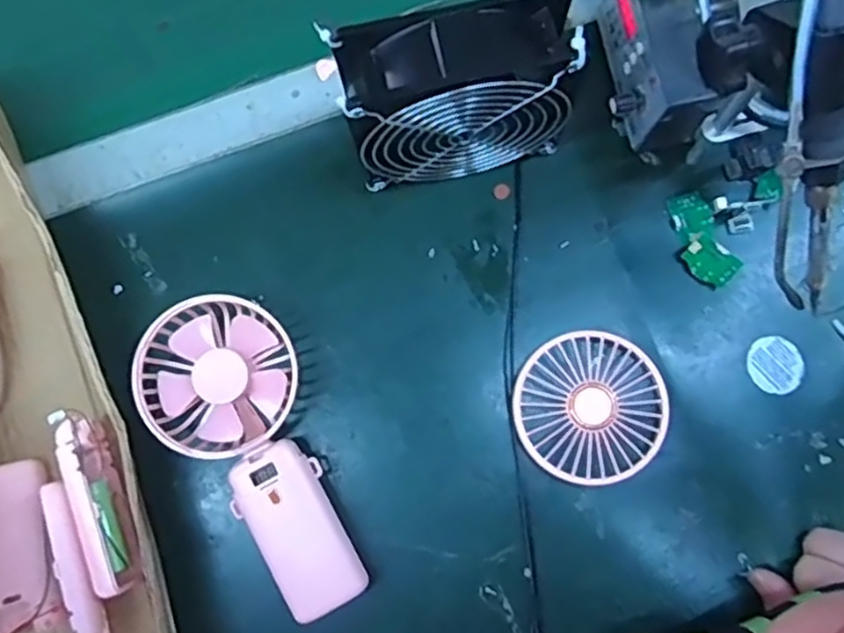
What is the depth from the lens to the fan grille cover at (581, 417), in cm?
41.3
